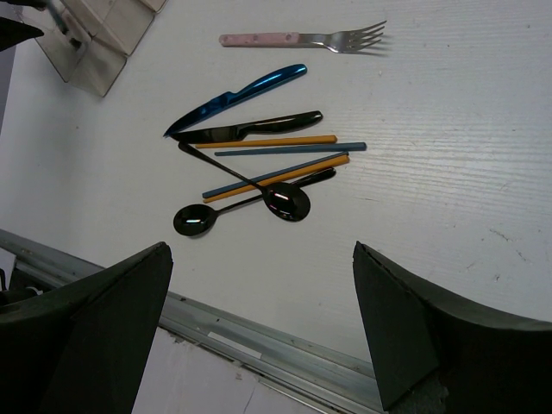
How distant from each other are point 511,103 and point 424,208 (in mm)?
114

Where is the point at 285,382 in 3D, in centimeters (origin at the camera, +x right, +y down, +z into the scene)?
(0.9, 18.3, 36.1)

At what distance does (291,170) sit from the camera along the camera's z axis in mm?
374

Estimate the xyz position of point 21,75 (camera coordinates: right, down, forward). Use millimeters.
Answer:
(-502, -270, 659)

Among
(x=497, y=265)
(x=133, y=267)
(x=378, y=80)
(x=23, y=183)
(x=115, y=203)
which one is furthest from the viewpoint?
(x=23, y=183)

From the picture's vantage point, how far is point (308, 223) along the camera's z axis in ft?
1.19

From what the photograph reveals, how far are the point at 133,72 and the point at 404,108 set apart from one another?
0.40m

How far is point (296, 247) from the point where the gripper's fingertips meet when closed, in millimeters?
221

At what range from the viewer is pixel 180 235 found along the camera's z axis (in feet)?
1.45

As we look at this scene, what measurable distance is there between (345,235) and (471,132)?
0.15m

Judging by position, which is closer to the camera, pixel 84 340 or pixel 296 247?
pixel 84 340

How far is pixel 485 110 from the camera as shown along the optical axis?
29.6 cm

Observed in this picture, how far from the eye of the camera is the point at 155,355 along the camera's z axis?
440mm

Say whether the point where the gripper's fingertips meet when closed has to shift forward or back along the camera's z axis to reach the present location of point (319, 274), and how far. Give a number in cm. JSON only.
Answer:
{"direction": "forward", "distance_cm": 20.4}

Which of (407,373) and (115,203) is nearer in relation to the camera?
(407,373)

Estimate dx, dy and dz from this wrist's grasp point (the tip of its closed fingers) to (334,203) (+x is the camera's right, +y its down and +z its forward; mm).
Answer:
(67, -26, 203)

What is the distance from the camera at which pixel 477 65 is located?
0.988ft

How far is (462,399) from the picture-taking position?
0.07 metres

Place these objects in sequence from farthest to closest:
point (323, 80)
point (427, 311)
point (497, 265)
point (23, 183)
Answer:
point (23, 183) → point (323, 80) → point (497, 265) → point (427, 311)

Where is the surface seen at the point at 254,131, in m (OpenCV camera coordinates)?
(-0.026, -0.096, 0.402)

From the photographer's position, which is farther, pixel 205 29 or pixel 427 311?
pixel 205 29

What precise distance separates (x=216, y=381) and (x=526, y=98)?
0.42 metres

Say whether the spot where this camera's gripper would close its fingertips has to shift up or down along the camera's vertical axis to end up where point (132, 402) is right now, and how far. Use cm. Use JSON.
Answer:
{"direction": "down", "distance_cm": 4.7}

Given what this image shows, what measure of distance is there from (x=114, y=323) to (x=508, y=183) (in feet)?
1.02

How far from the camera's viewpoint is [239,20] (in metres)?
0.43

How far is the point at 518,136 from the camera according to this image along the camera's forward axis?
0.927 ft

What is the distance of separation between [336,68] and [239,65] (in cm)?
12.9
